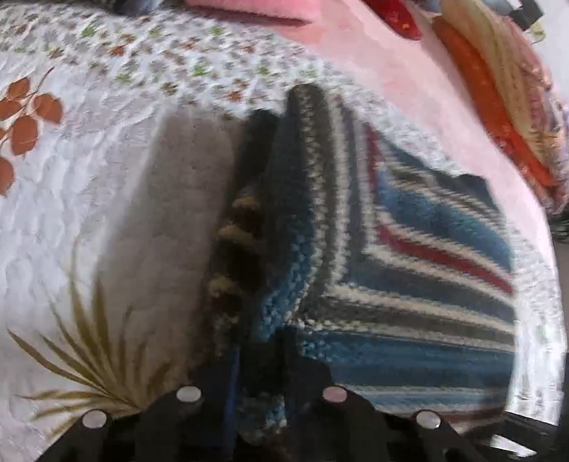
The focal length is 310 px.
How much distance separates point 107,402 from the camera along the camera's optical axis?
0.379 feet

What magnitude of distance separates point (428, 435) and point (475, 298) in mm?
150

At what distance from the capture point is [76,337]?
0.119 m

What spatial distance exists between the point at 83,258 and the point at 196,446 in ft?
0.384

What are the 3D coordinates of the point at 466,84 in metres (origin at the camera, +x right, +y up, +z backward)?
(0.488, 0.401, -0.648)

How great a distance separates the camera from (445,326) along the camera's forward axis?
6.20 inches

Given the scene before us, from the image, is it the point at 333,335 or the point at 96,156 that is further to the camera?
the point at 96,156

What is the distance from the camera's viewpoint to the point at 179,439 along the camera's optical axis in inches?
2.20

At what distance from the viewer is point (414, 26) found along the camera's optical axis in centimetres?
55.6

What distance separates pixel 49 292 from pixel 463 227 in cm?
25.6

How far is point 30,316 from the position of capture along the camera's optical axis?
10.8 cm

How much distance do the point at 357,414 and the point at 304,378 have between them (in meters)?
0.023

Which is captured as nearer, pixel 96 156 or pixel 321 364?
pixel 321 364

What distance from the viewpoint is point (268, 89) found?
0.234 metres

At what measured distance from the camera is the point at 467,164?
1.422ft

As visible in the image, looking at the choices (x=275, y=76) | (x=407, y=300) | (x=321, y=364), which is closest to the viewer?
(x=321, y=364)

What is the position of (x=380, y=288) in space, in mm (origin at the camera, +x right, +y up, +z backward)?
(47, -27, -143)

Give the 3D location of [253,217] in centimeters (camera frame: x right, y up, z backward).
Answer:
(-1.6, 0.7, -15.9)

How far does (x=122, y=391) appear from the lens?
0.122m

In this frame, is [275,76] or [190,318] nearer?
[190,318]

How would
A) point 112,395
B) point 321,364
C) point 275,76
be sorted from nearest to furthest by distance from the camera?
1. point 321,364
2. point 112,395
3. point 275,76

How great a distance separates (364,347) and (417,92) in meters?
0.443

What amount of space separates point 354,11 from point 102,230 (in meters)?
0.557
